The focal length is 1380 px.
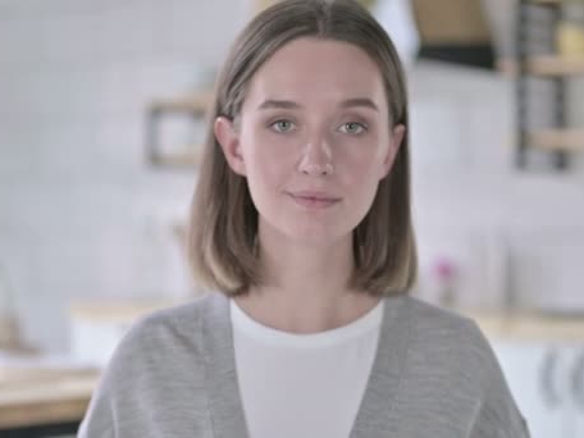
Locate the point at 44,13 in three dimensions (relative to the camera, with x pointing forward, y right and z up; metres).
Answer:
(6.04, -1.08, 0.90)

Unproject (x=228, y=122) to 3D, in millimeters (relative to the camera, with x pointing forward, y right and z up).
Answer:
(1622, -74, 113)

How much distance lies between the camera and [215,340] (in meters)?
1.61

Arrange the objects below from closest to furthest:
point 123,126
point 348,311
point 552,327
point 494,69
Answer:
point 348,311, point 552,327, point 494,69, point 123,126

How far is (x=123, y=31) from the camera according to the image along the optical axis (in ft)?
19.1

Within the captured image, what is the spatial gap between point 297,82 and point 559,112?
11.2ft

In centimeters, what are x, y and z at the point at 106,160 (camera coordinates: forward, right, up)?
(589, -79, 25)

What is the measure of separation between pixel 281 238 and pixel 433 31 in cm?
322

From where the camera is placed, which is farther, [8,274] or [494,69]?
[8,274]

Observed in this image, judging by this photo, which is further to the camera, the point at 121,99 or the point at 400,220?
the point at 121,99

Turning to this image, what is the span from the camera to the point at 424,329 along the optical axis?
1620 millimetres

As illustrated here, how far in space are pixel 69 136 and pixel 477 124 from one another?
1933 mm

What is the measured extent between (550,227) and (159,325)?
10.9ft

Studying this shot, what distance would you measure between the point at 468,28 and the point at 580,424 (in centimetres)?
147

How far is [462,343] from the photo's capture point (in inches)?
63.1

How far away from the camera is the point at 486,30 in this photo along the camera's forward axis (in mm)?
4861

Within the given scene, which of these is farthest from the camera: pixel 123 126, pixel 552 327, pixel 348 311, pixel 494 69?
pixel 123 126

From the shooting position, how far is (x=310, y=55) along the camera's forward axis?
1529 mm

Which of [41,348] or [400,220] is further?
[41,348]

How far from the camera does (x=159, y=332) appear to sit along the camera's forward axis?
64.0 inches

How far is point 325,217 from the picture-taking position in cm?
152

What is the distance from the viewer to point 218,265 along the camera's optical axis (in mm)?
1661

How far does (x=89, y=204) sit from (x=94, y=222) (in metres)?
0.08
